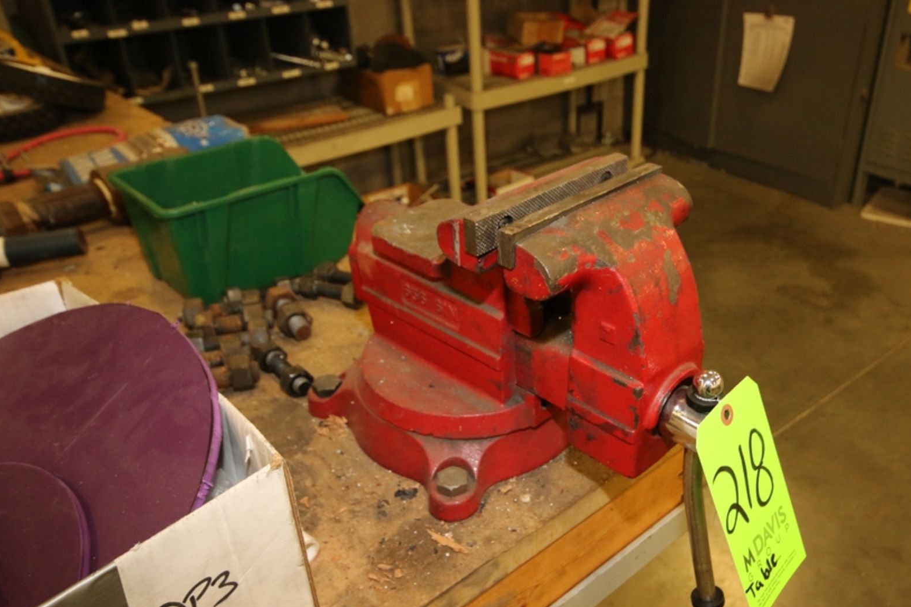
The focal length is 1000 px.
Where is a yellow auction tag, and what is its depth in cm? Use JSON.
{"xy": [751, 496], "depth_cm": 68.2}
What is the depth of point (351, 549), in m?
0.75
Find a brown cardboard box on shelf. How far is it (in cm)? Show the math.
Pixel: (393, 89)
Opposite edges: (347, 94), (433, 87)
Apparent span = √((433 - 347)² + (94 - 87)²) = 86 px
True span ≈ 17.6 cm
Distance = focal length × true span / apparent span = 1000 × 17.6 / 86 = 204.7 cm
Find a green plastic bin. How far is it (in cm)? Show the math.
Pixel: (236, 215)
Opposite edges: (129, 218), (354, 215)
Apparent span = √((354 - 129)² + (218 - 215)²) = 225 px
True span ≈ 23.4 cm
Distance = focal length × true span / apparent span = 1000 × 23.4 / 225 = 104.0 cm
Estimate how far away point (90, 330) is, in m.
0.72
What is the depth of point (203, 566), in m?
0.56
